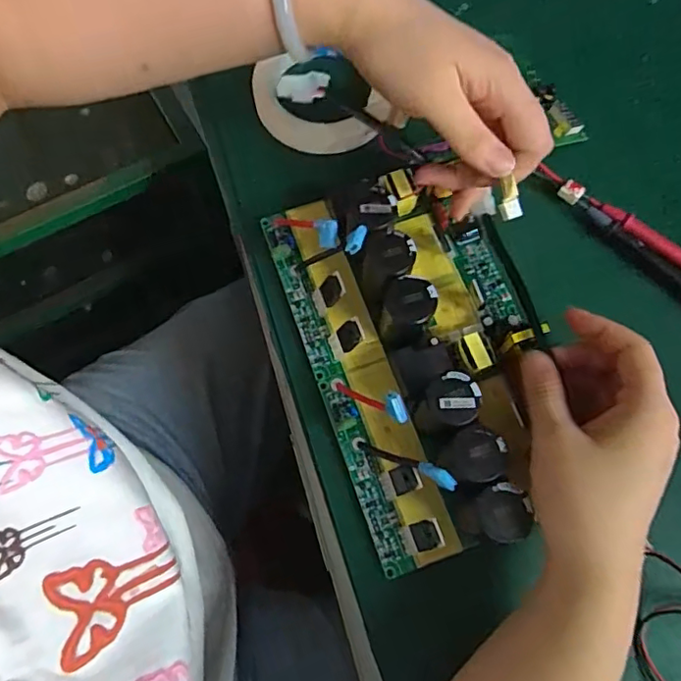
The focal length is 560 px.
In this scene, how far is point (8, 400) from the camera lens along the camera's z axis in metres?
0.23

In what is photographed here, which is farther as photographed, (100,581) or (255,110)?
(255,110)

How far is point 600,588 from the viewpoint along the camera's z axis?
244mm

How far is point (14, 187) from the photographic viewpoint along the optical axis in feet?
1.83

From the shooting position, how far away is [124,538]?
0.27 meters

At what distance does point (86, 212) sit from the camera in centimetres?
53.3

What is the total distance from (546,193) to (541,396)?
0.571ft

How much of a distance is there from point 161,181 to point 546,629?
1.971ft

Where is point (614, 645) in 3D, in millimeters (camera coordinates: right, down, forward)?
(117, 130, 238)

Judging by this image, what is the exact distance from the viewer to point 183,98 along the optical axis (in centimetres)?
56.7

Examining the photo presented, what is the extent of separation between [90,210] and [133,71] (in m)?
0.27

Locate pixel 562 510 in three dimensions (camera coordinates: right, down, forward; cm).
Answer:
(10.5, 8.0, 26.4)

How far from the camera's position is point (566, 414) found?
0.921ft

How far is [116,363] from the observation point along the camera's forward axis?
1.869ft

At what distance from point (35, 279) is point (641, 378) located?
63.1 cm

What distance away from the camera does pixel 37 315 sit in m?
0.64

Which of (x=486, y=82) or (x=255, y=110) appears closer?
(x=486, y=82)

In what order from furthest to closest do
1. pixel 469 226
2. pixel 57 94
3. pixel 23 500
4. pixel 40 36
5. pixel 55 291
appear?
pixel 55 291, pixel 469 226, pixel 57 94, pixel 40 36, pixel 23 500

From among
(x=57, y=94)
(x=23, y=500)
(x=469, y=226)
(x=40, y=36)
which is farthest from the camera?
(x=469, y=226)

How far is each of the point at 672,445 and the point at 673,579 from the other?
109 mm

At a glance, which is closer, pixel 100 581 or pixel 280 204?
pixel 100 581

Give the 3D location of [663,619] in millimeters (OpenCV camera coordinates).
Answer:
(177, 153, 306)

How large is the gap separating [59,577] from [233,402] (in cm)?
31.1
